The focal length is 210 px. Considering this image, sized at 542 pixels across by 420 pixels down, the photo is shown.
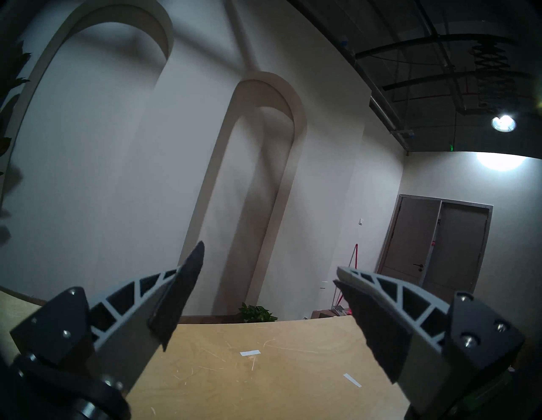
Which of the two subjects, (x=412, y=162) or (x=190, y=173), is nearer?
(x=190, y=173)

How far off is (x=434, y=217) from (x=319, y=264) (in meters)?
2.261

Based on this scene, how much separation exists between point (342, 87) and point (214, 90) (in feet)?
4.972

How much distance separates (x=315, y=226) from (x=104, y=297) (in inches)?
86.23

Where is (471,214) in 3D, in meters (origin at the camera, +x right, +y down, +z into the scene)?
(3.064, 0.072, 2.600)

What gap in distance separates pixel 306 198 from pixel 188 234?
114.3 cm

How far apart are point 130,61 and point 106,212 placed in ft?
3.437

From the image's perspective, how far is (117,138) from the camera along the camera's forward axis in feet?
4.058

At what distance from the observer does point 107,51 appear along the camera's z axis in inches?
42.48

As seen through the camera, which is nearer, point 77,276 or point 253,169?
point 77,276

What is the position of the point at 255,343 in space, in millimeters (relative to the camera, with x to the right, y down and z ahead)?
(-28, 285, 418)

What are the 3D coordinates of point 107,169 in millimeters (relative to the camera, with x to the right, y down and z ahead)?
(-1058, -267, 1227)

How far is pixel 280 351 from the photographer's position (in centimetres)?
41.3

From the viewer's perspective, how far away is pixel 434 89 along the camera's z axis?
10.345 ft

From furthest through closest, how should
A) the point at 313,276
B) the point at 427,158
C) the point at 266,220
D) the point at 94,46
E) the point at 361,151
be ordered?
the point at 427,158 → the point at 361,151 → the point at 313,276 → the point at 266,220 → the point at 94,46

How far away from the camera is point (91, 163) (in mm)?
1167

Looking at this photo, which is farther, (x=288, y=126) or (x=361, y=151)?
(x=361, y=151)

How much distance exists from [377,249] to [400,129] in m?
2.127

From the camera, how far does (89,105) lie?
1097 mm

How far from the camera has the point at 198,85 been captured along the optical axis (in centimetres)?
131.1

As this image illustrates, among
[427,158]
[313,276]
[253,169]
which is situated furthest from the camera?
[427,158]

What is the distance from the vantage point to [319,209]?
217.2 cm

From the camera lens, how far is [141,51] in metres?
1.208
